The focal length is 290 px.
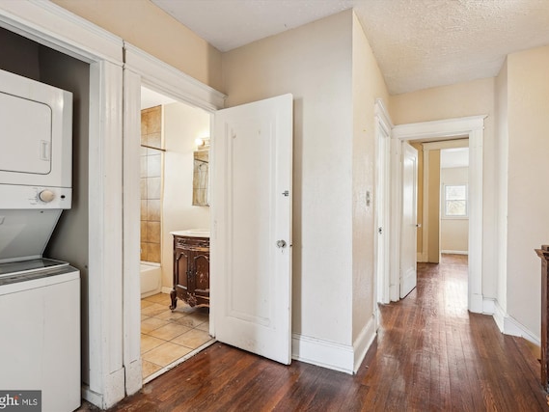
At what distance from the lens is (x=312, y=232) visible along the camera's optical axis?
2.28 metres

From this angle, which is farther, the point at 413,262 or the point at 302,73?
the point at 413,262

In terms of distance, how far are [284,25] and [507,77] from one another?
7.24ft

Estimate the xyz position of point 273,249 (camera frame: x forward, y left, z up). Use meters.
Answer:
(2.29, 0.01, -0.34)

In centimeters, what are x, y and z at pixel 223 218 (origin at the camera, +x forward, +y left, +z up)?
(258, 45, -11)

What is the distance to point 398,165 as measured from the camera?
368 cm

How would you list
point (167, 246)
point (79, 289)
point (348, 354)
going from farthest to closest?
point (167, 246) → point (348, 354) → point (79, 289)

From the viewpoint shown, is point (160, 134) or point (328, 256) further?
point (160, 134)

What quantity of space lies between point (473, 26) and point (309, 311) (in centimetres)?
264

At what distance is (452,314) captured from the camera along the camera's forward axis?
322 centimetres

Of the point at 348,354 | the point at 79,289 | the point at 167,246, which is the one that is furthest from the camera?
the point at 167,246

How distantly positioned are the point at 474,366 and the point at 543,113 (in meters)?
2.27

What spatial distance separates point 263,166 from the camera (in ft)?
7.70

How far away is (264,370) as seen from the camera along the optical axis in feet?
7.07

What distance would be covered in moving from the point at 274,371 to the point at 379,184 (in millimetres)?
2392

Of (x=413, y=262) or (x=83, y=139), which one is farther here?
(x=413, y=262)

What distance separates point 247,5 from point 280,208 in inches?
58.4

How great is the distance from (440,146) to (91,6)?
594 centimetres

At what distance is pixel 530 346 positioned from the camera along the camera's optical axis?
246 centimetres

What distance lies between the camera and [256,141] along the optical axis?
7.82ft

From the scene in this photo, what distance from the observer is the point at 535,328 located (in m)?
2.51

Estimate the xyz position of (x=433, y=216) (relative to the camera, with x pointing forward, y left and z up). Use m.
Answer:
(6.35, -3.52, -0.23)

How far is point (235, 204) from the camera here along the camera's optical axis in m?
2.50
